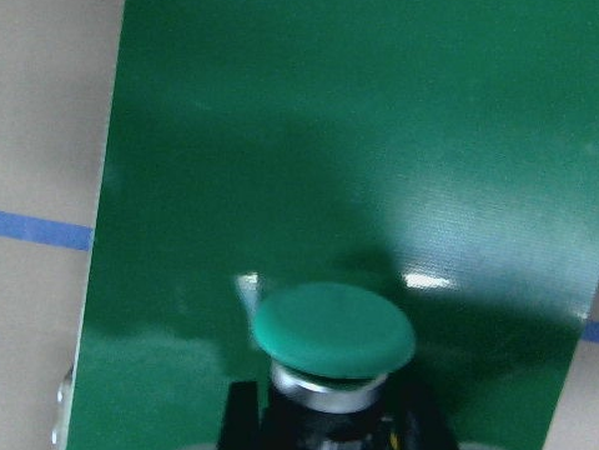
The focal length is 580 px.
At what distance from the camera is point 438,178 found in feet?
0.530

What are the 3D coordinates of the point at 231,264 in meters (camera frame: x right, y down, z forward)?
(-0.019, 0.011, 0.163)

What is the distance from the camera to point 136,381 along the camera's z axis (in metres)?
0.171

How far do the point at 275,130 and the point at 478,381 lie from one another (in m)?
0.099

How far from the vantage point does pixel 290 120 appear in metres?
0.154

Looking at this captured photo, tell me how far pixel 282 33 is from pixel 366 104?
29mm

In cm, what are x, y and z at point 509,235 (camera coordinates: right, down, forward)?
(6.1, 0.3, 16.8)

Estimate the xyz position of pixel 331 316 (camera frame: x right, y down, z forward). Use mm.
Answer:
(8, 23, 148)

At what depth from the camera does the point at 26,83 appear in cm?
21.5

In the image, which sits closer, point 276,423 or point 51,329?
point 276,423

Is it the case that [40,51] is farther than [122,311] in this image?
Yes

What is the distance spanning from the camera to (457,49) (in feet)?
0.500

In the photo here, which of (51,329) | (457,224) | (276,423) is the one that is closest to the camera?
(276,423)

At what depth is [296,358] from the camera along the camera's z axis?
137 mm

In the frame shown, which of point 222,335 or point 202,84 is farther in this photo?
point 222,335

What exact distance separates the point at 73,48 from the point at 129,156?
0.285 ft

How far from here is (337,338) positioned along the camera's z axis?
14.0 cm

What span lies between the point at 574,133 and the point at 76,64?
0.173 meters

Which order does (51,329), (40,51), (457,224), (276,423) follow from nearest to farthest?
1. (276,423)
2. (457,224)
3. (40,51)
4. (51,329)

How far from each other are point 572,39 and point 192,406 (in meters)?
0.150

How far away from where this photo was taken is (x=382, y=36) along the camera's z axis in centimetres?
15.0

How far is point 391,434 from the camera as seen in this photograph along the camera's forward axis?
15.1 centimetres

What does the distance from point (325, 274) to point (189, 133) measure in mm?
55
